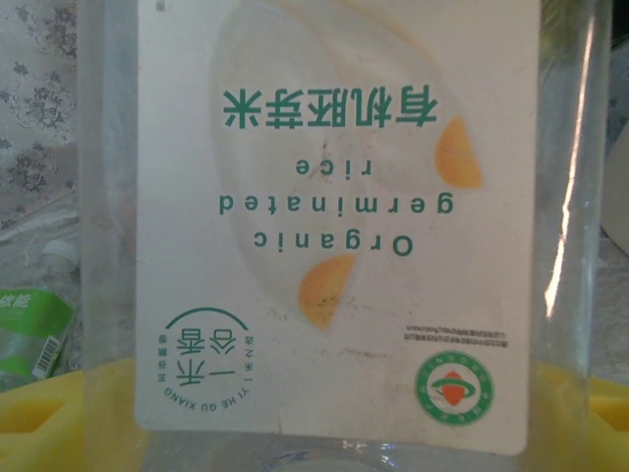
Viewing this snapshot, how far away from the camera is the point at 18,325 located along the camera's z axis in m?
0.31

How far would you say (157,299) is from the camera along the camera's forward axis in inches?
2.40

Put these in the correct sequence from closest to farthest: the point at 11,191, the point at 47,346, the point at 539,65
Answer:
the point at 539,65 → the point at 47,346 → the point at 11,191

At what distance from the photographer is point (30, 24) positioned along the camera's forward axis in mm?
389

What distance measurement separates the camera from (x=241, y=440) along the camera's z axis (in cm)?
6.2

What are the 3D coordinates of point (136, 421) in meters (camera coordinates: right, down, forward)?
(-0.031, 0.031, 0.065)

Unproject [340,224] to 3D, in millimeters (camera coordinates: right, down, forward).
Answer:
(3, -2, 58)

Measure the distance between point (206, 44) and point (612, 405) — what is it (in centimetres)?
9.0

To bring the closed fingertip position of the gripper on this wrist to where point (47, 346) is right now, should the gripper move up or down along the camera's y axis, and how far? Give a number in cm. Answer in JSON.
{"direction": "down", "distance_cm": 5.8}

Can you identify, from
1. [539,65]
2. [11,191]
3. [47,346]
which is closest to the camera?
[539,65]

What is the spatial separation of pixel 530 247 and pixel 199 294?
0.05m

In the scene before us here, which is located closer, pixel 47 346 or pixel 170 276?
pixel 170 276

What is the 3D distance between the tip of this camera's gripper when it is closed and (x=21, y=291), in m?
0.36

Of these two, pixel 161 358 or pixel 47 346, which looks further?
pixel 47 346

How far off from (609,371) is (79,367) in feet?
1.56

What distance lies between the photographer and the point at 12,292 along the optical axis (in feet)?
1.10

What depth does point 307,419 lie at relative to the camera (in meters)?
0.06

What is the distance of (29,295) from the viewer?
332mm

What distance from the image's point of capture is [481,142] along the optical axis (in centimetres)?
5.5

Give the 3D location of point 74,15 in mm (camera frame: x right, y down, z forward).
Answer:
(-263, -237, 409)

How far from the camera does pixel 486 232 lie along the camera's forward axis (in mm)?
55

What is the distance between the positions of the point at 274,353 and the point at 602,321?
1.371ft

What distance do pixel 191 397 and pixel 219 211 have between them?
0.03 m

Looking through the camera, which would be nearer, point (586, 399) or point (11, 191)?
point (586, 399)

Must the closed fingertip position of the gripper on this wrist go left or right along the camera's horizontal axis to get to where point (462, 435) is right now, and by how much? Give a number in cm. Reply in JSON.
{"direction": "right", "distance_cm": 2.0}

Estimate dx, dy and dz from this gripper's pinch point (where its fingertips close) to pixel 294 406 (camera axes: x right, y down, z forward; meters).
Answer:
(-0.005, -0.009, -0.033)
